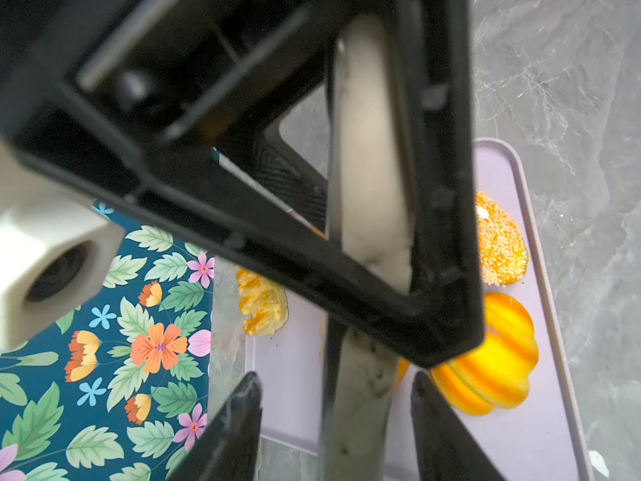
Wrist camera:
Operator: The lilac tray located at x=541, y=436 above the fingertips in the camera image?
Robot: No.
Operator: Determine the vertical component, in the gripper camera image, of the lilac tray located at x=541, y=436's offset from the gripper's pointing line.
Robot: Approximately 14.1 cm down.
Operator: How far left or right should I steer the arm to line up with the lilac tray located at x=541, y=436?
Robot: Maybe 14.8 cm to the right.
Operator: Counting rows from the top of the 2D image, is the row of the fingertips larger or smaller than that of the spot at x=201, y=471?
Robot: The row number is smaller for the fingertips.
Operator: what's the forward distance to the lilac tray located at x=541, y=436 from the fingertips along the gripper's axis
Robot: 6.5 cm forward.
